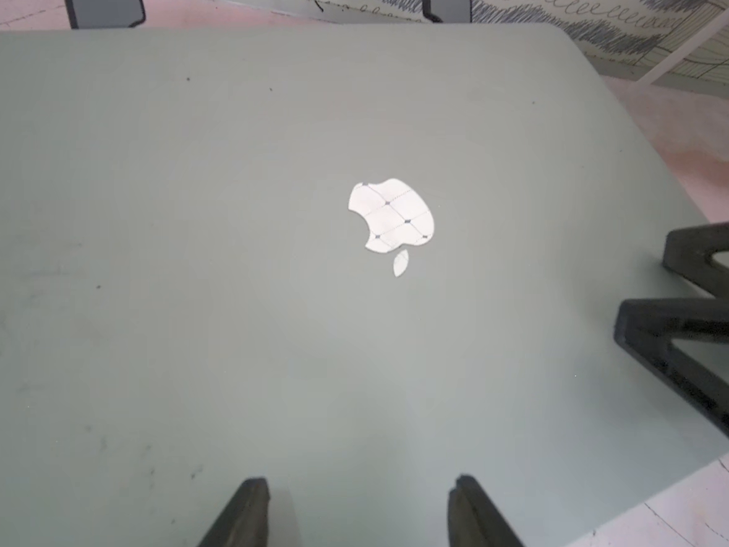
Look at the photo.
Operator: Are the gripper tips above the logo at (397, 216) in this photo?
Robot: no
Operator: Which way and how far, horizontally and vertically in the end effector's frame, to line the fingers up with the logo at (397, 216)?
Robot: 1.4 cm to the right / 3.4 cm up
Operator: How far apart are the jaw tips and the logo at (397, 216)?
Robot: roughly 9.0 cm
